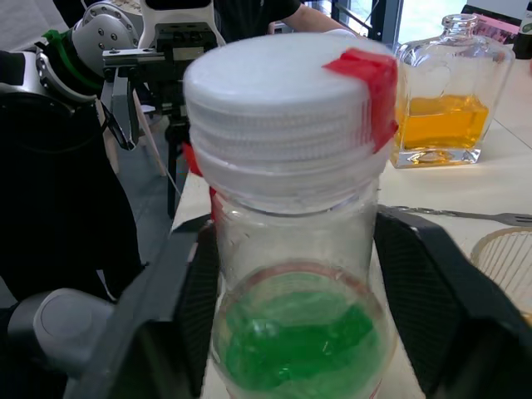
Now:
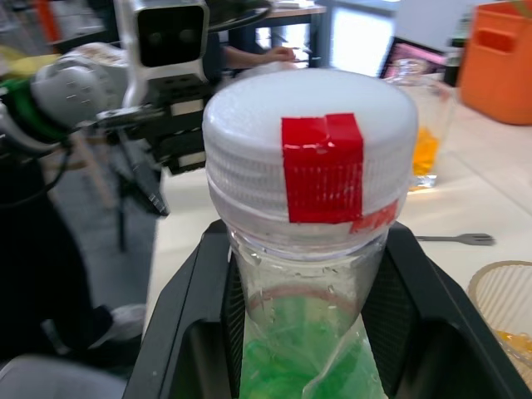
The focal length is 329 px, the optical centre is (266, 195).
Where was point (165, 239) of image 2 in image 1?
[190, 194]
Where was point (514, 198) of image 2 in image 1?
out of view
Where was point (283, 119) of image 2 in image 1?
moved
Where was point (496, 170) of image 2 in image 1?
out of view
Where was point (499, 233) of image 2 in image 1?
out of view
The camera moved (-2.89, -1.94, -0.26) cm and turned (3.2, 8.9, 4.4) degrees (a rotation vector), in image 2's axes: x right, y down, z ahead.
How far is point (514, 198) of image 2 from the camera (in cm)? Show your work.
Same point in image 1: out of view, so can't triangulate
Estimated depth: about 36.2 cm
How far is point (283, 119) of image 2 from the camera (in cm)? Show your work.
Same point in image 1: it moved, so can't triangulate
Estimated depth: about 5.7 cm
